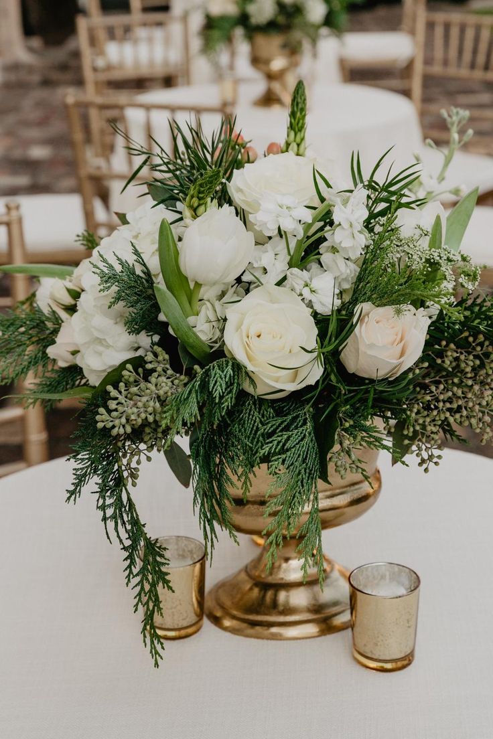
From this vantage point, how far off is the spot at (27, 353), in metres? 1.86 meters
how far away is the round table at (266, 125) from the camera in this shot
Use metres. 3.54 meters
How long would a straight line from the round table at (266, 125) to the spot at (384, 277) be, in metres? 1.93 meters
